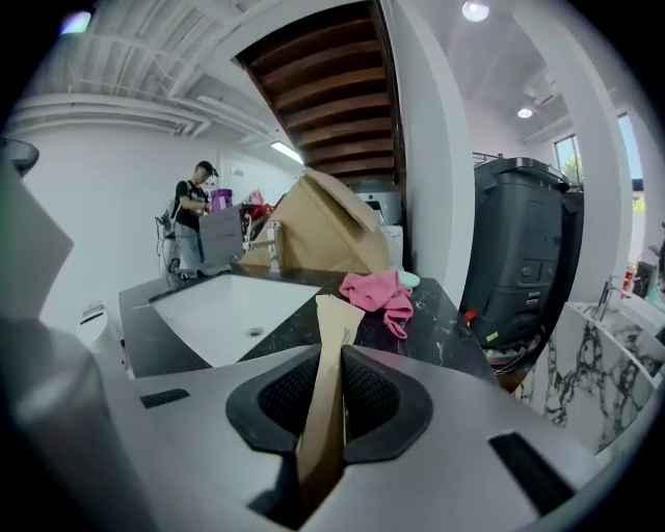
**Question:** What's nearer the camera in this picture, the white rectangular basin seen at (234, 313) or the black marble sink counter seen at (436, 321)?
**Answer:** black marble sink counter

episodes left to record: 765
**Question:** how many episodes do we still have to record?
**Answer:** There are 765 episodes left to record.

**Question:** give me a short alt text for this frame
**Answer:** Fisheye wrist-camera view of a gripper holding a thin tan item near a sink in a dark countertop.

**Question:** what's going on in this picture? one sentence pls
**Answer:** A gripper holds a flat tan item in front of a white sink set in a black counter, with a pink cloth beside it and a person in a cap standing in the background.

**Question:** How far does the camera sit from the spot at pixel (371, 328) (millimeters)? No need to be exact.
**Answer:** 219

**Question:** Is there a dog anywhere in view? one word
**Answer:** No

